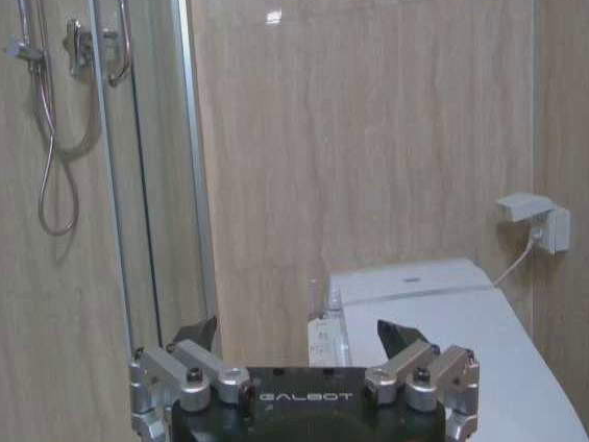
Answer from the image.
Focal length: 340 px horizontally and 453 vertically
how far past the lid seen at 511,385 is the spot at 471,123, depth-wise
48.5 cm
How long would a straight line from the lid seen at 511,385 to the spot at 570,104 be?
68.9 cm
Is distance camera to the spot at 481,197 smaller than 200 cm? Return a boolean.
true
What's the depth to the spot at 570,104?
96.0 cm
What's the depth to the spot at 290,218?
111.3 cm
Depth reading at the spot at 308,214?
111.3 cm
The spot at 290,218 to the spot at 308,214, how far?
5.9 cm
